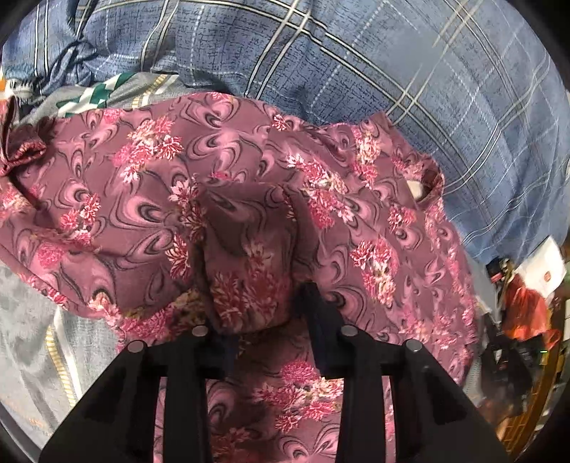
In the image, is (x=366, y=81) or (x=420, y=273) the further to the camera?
(x=420, y=273)

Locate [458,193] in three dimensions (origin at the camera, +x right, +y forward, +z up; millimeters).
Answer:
(249, 240, 54)

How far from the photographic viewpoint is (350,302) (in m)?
0.141

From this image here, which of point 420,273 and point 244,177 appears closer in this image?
point 244,177

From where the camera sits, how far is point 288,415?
0.345ft

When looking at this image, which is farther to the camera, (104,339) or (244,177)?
(244,177)

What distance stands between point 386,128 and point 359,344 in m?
0.198

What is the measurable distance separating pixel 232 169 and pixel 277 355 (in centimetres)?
12.1

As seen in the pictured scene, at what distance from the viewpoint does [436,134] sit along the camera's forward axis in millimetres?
184

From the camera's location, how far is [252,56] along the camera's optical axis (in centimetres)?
13.9

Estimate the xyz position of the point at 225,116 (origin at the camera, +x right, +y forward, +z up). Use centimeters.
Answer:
(-4.6, 15.2, 9.1)

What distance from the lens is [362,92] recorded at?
0.163m

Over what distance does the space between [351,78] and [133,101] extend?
19.2 centimetres

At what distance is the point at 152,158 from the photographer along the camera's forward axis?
0.384 feet

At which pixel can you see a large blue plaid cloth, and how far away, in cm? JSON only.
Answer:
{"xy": [392, 89], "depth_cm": 15.6}

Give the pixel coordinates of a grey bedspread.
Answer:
(28, 321)

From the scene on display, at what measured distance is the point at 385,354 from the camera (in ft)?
0.220

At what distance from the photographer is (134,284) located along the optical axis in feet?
0.301

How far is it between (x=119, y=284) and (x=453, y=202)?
38.0cm
